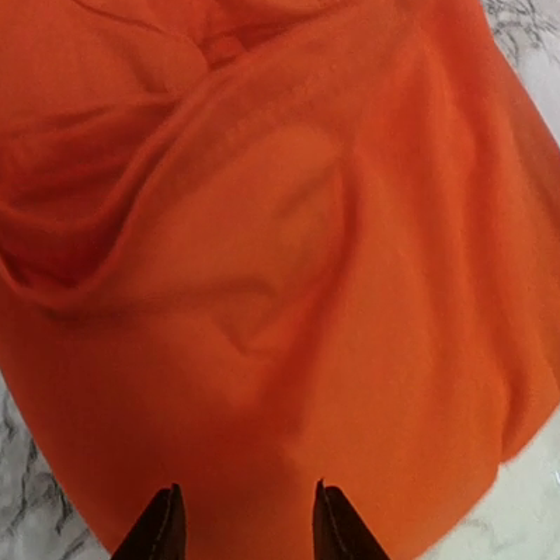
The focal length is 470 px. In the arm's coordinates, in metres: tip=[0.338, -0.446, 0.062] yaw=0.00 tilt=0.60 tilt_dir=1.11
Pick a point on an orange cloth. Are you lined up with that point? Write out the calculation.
Orange cloth: pixel (265, 225)
Where the gripper would land if lowered vertically: (219, 470)
Offset right in the image ≈ 0.009 m
Offset up in the image ≈ 0.064 m
Image right, in the arm's axes = (cos(yaw), sin(yaw)) = (cos(0.00), sin(0.00)) = (1.000, 0.000)
Image up, in the arm's axes = (-sin(yaw), cos(yaw)) = (0.000, 1.000)
Move = offset right · image right + offset up · image up = 0.009 · (1.000, 0.000) + 0.064 · (0.000, 1.000) = (0.009, 0.064) m
Target = tip + move = (0.338, -0.446) + (0.009, 0.064) = (0.347, -0.382) m
Length of the move = √(0.009² + 0.064²) = 0.065 m
Lined up (within 0.02 m)? 0.065 ≥ 0.02, so no
